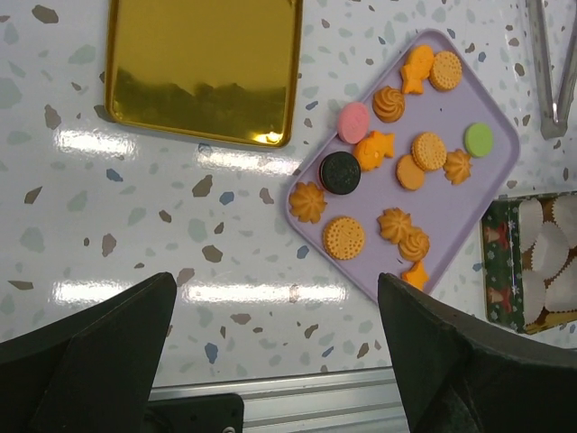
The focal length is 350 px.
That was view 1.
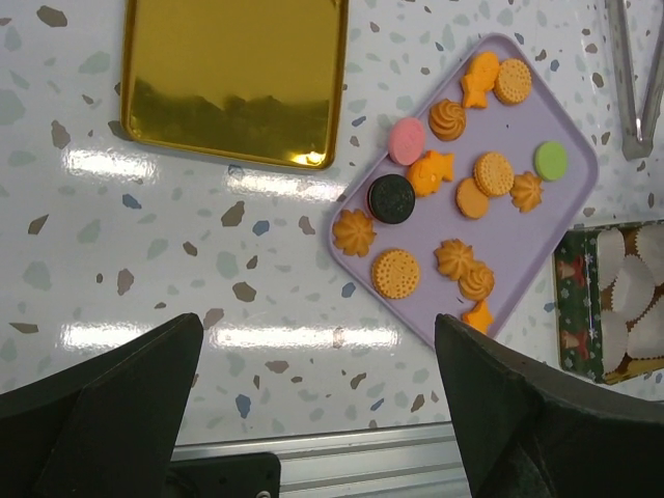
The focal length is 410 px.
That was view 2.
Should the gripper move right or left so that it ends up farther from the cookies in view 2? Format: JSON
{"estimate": "left"}
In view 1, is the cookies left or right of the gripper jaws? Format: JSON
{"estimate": "right"}
